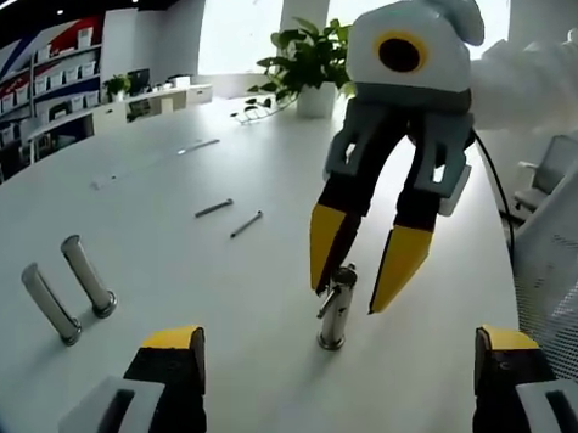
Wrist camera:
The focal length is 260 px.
(1) Give me the depth of the surface at [393, 274].
1: 0.036m
2: 0.079m
3: 0.117m
4: 0.053m
Solution: 3
(2) Please compute the straight-line distance between the surface at [514, 187] and the surface at [393, 274].
1: 1.189m
2: 3.609m
3: 1.721m
4: 2.492m
Solution: 4
(3) What distance separates the surface at [514, 187] from the camera?
1: 1.075m
2: 1.653m
Solution: 2
(4) For this image, determine the depth of the surface at [228, 350].
1: 0.226m
2: 0.150m
3: 0.340m
4: 0.100m
Solution: 2
(5) how far away is the surface at [398, 281] from the camera in this shot
1: 0.115m
2: 0.514m
3: 0.054m
4: 0.243m
Solution: 1
